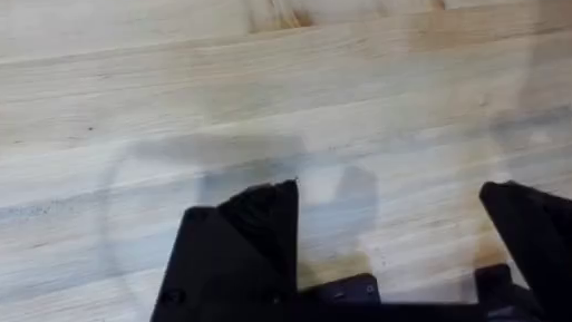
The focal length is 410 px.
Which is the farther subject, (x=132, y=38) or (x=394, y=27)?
(x=394, y=27)

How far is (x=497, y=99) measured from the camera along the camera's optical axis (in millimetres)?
494

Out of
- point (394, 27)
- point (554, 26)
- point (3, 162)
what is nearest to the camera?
point (3, 162)

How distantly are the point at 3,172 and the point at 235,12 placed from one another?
11.07 inches

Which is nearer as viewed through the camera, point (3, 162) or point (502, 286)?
point (3, 162)

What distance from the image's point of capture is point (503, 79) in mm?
495

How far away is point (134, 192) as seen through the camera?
424 mm

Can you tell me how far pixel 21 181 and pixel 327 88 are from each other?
12.86 inches

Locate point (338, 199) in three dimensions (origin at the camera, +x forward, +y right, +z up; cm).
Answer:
(46.1, 6.0, -4.5)

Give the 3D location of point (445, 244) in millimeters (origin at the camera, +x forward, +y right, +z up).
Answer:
(484, 193, -101)

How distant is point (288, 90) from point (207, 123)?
0.095 meters

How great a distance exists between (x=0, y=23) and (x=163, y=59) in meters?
0.154

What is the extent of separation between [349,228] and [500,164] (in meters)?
0.208

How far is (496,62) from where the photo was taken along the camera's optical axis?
1.618 ft

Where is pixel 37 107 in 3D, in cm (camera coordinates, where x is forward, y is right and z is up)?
(40.8, -24.5, 5.3)

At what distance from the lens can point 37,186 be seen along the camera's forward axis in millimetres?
409

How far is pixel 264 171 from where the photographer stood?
1.467ft

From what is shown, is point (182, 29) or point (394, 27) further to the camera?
point (394, 27)

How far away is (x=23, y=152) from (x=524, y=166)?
0.565 metres

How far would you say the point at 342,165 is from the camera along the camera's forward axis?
462 millimetres

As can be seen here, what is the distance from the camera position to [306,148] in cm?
45.4

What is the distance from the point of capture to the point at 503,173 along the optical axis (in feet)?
1.629

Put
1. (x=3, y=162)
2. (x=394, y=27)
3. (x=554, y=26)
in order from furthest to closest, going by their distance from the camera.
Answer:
1. (x=554, y=26)
2. (x=394, y=27)
3. (x=3, y=162)
